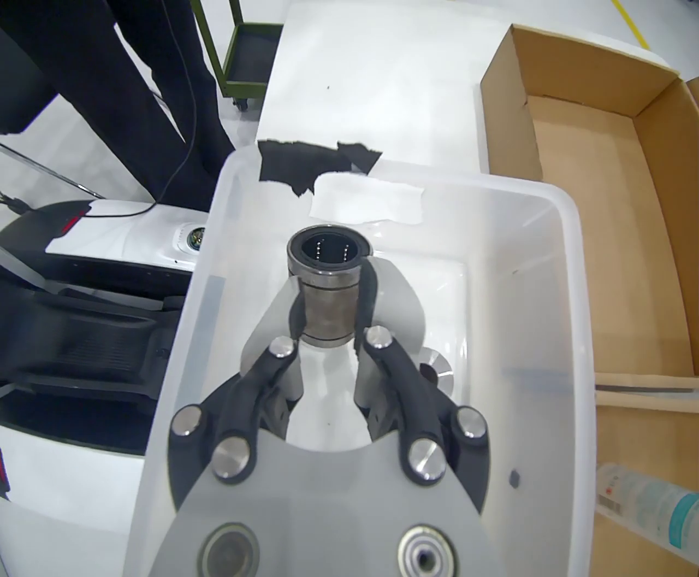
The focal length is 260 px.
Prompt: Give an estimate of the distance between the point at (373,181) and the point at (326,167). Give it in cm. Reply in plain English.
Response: Straight-line distance, the point at (373,181) to the point at (326,167): 2.7 cm.

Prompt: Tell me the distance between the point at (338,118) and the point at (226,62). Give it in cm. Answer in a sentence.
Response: The 3D distance between the point at (338,118) and the point at (226,62) comes to 91.5 cm.

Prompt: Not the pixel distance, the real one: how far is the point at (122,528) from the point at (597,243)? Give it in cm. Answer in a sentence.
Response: The distance separating the point at (122,528) and the point at (597,243) is roughly 71.9 cm.

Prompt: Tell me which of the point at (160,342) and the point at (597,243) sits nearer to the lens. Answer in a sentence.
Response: Between the point at (597,243) and the point at (160,342), the nearer to the camera turns out to be the point at (597,243).

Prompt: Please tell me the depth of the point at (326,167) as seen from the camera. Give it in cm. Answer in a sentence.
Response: In this image, the depth of the point at (326,167) is roughly 14.2 cm.

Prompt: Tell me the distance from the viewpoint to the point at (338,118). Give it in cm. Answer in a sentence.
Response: The distance from the camera to the point at (338,118) is 27.1 cm.

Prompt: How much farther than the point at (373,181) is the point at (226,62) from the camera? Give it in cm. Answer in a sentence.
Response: The extra depth of the point at (226,62) over the point at (373,181) is 71.9 cm.

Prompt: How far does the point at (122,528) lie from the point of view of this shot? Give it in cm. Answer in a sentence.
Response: From where the picture was taken, the point at (122,528) is about 35.0 cm away.

